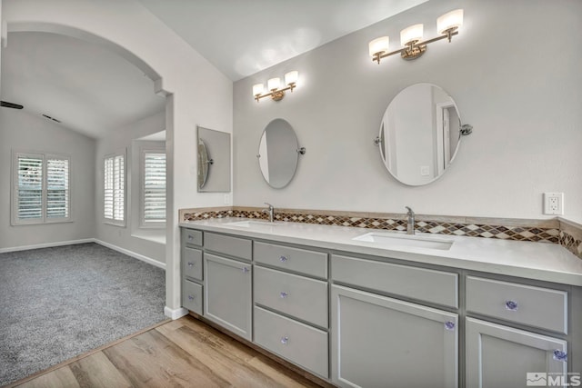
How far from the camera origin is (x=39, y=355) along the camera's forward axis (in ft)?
6.36

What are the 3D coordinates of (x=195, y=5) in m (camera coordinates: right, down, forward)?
(-0.80, -1.57, 2.20)

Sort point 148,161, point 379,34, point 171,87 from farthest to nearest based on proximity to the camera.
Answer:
point 148,161 > point 171,87 > point 379,34

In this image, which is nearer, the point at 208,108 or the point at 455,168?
the point at 455,168

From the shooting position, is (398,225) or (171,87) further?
(171,87)

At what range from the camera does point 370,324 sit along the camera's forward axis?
1402mm

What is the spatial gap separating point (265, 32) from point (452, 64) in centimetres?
152

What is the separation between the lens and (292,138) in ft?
8.30

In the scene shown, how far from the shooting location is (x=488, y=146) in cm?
160

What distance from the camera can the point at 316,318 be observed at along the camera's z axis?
161 centimetres

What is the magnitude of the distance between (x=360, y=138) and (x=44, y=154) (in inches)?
264

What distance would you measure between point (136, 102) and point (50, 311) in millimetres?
2808

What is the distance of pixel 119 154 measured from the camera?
5133 mm

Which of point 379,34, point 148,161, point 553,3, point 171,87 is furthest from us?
point 148,161

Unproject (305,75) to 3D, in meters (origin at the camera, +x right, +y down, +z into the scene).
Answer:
(0.13, -1.10, 2.45)

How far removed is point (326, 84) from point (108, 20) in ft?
6.00

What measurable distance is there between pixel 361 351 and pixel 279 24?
2454 mm

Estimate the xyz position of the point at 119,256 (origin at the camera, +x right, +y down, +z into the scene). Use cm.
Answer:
(-314, 115, 482)

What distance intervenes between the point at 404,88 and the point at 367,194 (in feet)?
2.65

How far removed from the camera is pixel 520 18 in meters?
1.50

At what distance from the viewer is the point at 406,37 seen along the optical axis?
1.77 metres

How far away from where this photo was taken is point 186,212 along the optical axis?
102 inches

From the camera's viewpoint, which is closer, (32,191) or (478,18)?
(478,18)
